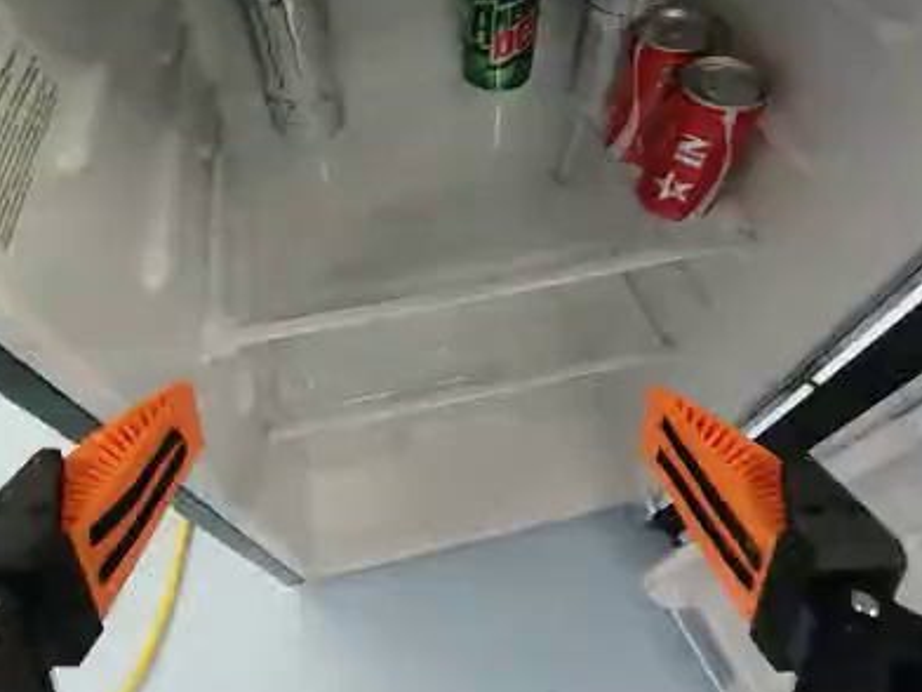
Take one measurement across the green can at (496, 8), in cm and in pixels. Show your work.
True span ≈ 6.4 cm
Endpoints: (462, 8), (539, 8)
Apparent span = 539 - 462 = 77 px
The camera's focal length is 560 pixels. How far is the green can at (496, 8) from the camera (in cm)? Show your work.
Distance from the camera = focal length * true span / apparent span = 560 * 6.4 / 77 = 46.5 cm
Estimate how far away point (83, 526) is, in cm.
11.9
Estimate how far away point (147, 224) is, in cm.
30.9
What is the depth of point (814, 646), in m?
0.097
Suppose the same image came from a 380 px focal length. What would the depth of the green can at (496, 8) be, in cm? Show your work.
Distance from the camera = focal length * true span / apparent span = 380 * 6.4 / 77 = 31.6 cm
